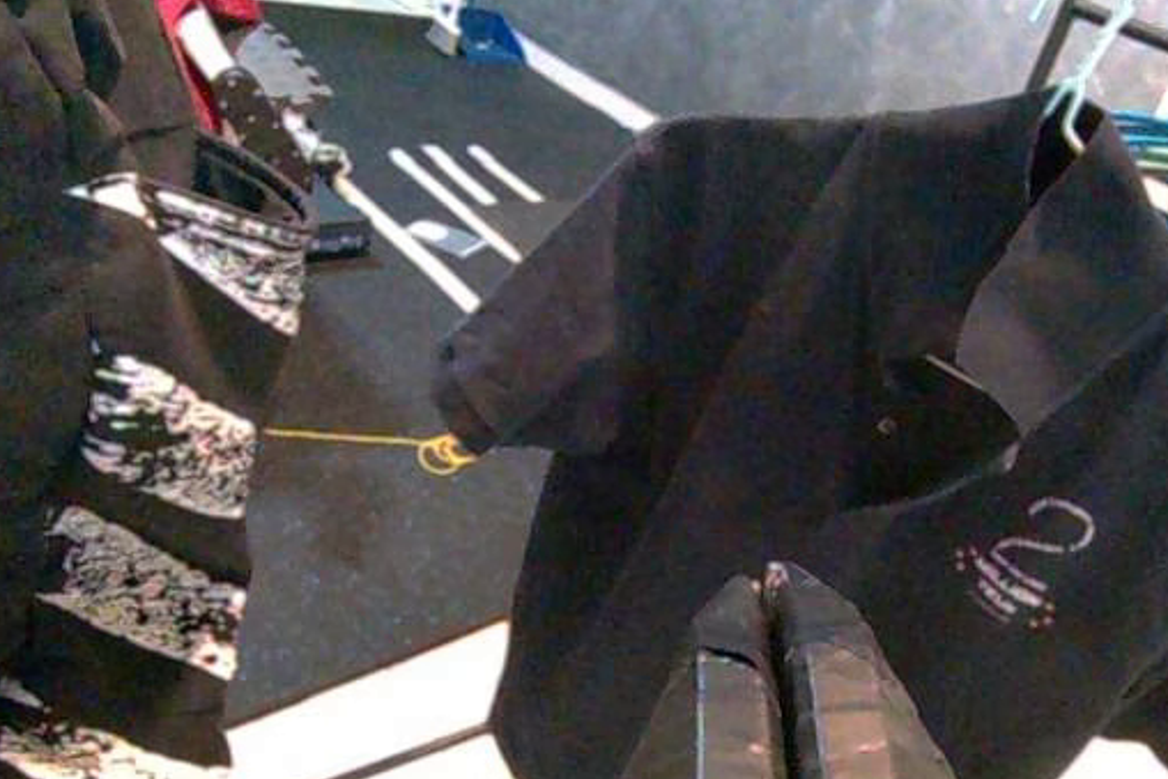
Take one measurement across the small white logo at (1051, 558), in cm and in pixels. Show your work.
Real span ≈ 7.7 cm
Endpoints: (979, 603), (1095, 532)
Span in the image = √((1095 - 979)² + (603 - 532)²) = 136 px
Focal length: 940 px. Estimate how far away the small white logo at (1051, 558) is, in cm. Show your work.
Distance from the camera = focal length × real span / span in the image = 940 × 7.7 / 136 = 53.2 cm
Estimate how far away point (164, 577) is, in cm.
32.5
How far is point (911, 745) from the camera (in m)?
0.077
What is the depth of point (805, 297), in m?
0.478
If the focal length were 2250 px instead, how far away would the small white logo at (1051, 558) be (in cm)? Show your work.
Distance from the camera = focal length × real span / span in the image = 2250 × 7.7 / 136 = 127.4 cm
